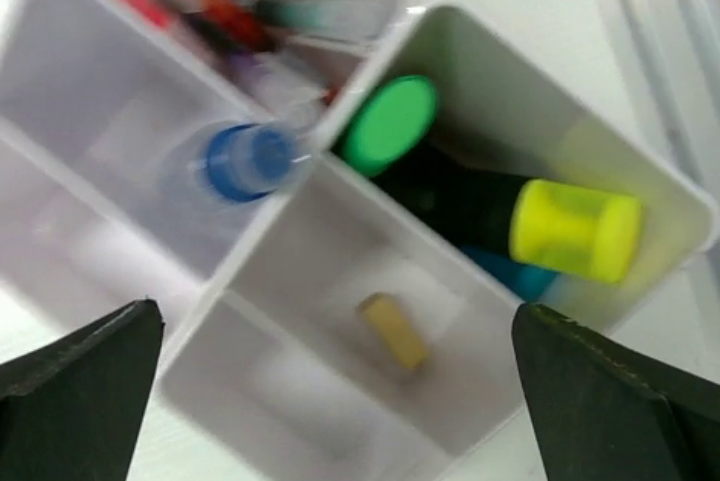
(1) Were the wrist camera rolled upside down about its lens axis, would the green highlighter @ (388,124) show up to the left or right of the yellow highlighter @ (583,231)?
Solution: right
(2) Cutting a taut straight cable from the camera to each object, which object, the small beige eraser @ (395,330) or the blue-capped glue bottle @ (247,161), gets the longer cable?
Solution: the small beige eraser
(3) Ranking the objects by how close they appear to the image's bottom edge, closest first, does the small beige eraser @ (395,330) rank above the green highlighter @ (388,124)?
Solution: yes
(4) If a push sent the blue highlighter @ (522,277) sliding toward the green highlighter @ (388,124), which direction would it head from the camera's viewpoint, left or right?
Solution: left
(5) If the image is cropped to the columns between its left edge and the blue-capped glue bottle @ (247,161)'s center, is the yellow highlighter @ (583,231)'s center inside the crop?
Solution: no
